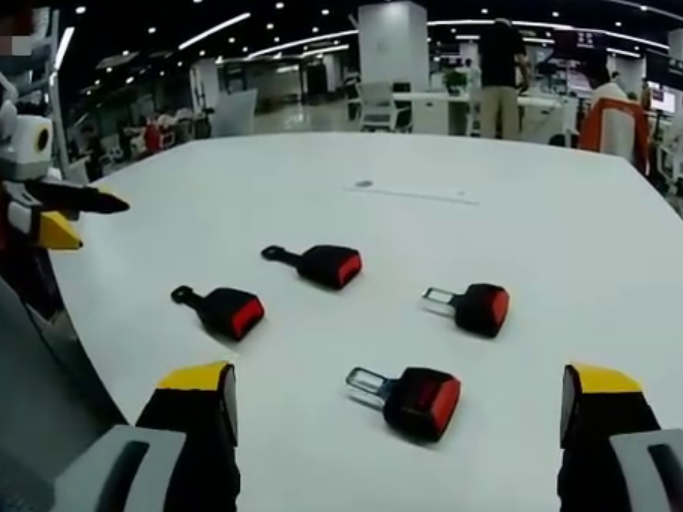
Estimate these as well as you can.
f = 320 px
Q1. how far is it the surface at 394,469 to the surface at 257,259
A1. The distance from the surface at 394,469 to the surface at 257,259 is 346 mm.

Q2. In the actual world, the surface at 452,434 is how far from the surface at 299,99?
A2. A straight line from the surface at 452,434 to the surface at 299,99 would be 6660 mm long.

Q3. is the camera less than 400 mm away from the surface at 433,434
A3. Yes.

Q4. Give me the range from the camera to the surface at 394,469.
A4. The range from the camera to the surface at 394,469 is 183 mm.

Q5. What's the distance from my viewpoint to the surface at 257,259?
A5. From the look of it, the surface at 257,259 is 458 mm from the camera.

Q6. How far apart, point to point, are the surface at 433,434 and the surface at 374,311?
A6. The vector from the surface at 433,434 to the surface at 374,311 has a length of 158 mm.

